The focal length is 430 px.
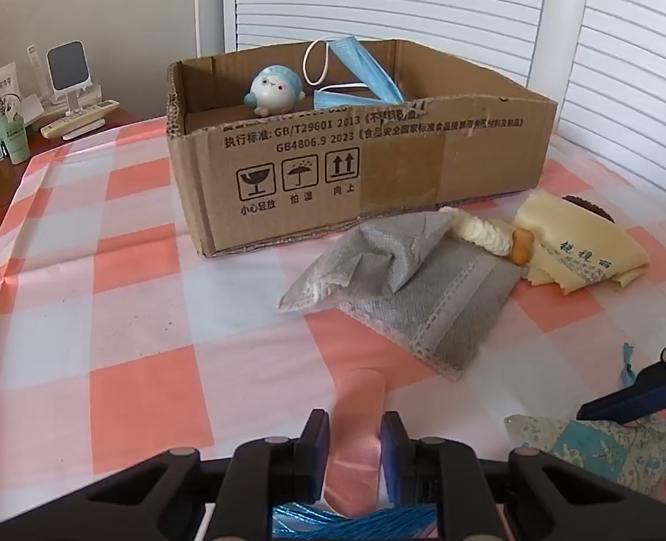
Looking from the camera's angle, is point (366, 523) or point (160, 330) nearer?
point (366, 523)

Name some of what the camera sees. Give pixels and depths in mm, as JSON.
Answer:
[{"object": "yellow cloth", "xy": [576, 254], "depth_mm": 245}, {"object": "pink soft strip", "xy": [357, 422], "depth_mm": 164}, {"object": "cream fuzzy toy", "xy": [486, 236], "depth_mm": 226}, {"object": "blue tassel", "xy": [355, 527], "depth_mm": 124}, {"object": "cardboard box", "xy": [361, 178], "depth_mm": 248}, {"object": "plush doll", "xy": [272, 89], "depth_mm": 360}]

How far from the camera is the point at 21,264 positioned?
0.239 metres

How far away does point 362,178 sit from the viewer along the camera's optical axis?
249 millimetres

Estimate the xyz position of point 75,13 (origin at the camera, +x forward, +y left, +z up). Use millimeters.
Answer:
(666, 538, 551)

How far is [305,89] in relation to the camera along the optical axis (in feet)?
1.423

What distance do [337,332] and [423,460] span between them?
4.31 inches

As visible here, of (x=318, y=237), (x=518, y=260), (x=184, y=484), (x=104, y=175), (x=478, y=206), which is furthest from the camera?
(x=104, y=175)

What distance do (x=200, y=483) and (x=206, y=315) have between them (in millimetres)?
133

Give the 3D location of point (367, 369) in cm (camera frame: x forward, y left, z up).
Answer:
(18.8, -1.5, -4.4)

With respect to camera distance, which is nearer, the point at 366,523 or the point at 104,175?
the point at 366,523

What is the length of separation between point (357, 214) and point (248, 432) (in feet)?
0.489

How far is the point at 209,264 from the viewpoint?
0.800ft

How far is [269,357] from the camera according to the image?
194 mm

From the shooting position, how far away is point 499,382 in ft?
0.595

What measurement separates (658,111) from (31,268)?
1.969 feet

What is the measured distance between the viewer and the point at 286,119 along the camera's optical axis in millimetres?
208

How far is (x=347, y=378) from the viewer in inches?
7.27
